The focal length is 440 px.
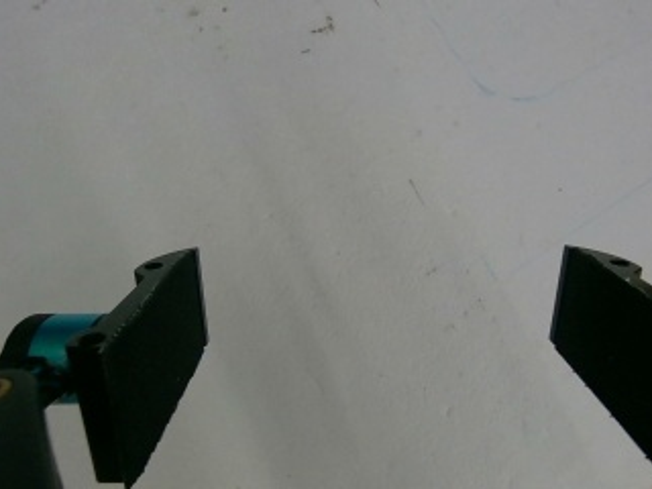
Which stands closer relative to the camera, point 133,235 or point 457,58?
point 133,235

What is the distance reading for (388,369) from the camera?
0.662 ft

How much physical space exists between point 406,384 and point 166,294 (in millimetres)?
147

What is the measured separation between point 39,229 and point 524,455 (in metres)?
0.24

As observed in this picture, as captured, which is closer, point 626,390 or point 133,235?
point 626,390

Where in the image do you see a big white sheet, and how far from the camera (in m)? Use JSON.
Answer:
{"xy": [329, 153], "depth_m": 0.217}

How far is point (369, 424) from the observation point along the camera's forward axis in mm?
196

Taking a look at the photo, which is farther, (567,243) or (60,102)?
(567,243)

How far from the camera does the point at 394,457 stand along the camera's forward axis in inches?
7.67

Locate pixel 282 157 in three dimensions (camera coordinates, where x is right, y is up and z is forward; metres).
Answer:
(-0.021, 0.041, 0.212)

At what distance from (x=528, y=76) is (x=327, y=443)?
0.726ft

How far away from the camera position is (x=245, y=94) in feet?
0.70

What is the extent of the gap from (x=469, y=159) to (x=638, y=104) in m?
0.12

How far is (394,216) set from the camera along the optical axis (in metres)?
0.22

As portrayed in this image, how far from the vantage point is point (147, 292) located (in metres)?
0.08

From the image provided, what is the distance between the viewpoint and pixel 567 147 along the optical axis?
244 mm

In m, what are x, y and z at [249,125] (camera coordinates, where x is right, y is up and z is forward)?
(-0.036, 0.057, 0.212)

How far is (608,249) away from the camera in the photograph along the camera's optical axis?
0.24 metres
